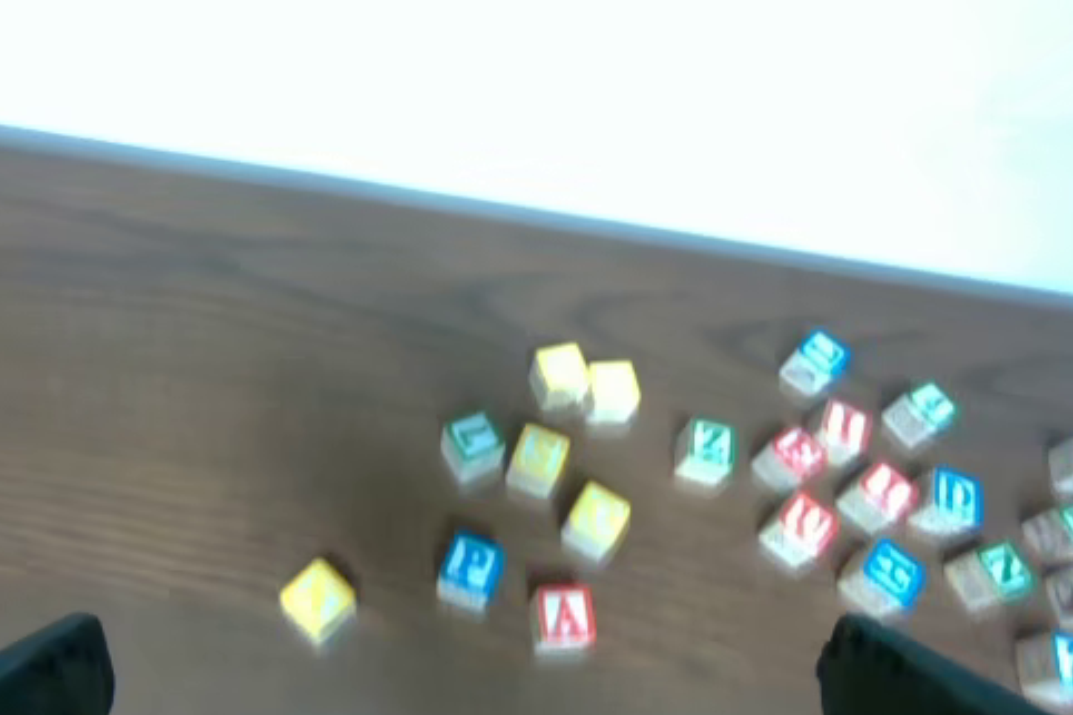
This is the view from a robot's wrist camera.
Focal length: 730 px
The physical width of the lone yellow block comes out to 3.4 centimeters.
